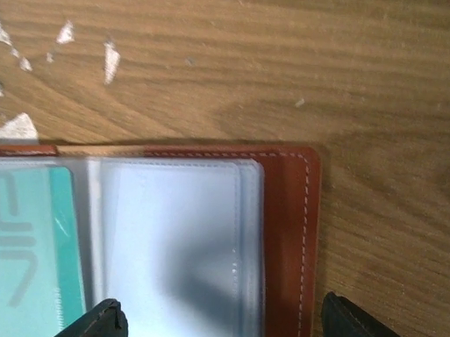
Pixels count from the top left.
- Suppose someone mistakenly exchanged the positions of the brown wallet at column 293, row 167 and the teal credit card at column 27, row 281. Would the teal credit card at column 27, row 281 end up on the left or right of the brown wallet at column 293, row 167 from this camera's view?
- right
- In the image, which direction should the teal credit card at column 27, row 281 be nudged to increase its distance from the brown wallet at column 293, row 167, left or right?
- left
- Sorting the brown wallet at column 293, row 167 and the teal credit card at column 27, row 281 by pixel row counted from the top, largest first, which ends up first in the list: the brown wallet at column 293, row 167 or the teal credit card at column 27, row 281?
- the teal credit card
